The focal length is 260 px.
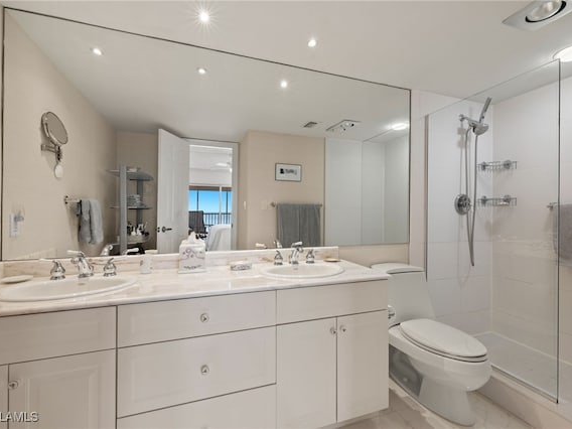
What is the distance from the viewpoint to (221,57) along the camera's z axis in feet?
5.25

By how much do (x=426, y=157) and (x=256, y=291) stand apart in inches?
72.9

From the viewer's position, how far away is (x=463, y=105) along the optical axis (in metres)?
2.16

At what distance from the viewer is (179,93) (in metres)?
1.62

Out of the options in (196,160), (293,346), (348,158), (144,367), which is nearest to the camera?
(144,367)

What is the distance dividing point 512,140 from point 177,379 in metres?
2.90

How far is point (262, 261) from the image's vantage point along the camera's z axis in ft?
5.73

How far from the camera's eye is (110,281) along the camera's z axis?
1.30 m

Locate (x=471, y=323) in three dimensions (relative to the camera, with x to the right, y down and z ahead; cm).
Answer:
(164, 97, 223)

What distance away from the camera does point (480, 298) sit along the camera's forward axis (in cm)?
225

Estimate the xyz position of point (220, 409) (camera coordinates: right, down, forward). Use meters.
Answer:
(-0.29, 0.86, 1.13)

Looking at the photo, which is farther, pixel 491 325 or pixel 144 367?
pixel 491 325

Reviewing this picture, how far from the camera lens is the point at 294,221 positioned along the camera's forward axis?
185cm

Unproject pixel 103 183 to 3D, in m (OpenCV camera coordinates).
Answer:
(-1.04, -0.18, 1.48)

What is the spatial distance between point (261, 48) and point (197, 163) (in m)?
0.81

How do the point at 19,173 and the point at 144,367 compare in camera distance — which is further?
the point at 19,173

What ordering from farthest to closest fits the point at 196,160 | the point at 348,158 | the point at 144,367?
the point at 348,158 → the point at 196,160 → the point at 144,367

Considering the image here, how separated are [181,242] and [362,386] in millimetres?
1315

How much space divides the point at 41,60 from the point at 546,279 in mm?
3539

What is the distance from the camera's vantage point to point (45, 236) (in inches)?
54.3

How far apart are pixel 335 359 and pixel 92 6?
2.13 m

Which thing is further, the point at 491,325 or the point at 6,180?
the point at 491,325

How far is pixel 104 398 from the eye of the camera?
994 millimetres
